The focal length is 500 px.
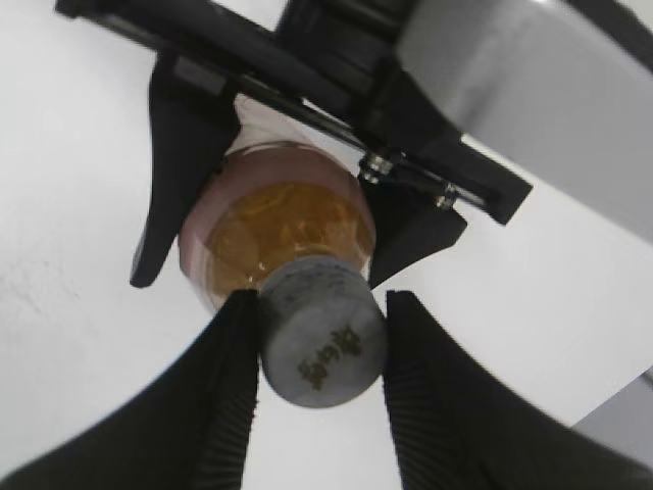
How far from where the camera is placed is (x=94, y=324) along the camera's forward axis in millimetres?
321

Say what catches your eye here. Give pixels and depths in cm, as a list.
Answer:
- grey cap (324,348): 10.3 cm

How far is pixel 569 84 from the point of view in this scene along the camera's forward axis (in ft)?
0.24

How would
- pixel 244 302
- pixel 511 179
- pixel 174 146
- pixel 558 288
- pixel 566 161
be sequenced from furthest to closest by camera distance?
pixel 558 288 > pixel 511 179 > pixel 174 146 > pixel 244 302 > pixel 566 161

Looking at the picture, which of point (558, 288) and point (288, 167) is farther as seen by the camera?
point (558, 288)

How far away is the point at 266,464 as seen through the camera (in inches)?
15.75

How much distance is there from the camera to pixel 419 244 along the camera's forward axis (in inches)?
6.78

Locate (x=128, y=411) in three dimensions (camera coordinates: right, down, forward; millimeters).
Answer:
(-29, 27, 73)

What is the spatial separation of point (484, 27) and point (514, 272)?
357 millimetres

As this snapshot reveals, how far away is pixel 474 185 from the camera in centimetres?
18.2

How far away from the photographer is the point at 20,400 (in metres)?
0.33

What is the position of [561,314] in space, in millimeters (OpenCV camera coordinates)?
(197, 76, 427)

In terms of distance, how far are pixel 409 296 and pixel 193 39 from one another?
85 mm

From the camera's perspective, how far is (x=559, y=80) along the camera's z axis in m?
0.07

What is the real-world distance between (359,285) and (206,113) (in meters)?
0.06

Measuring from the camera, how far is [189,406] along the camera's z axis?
0.07 m

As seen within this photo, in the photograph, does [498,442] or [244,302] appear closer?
[498,442]
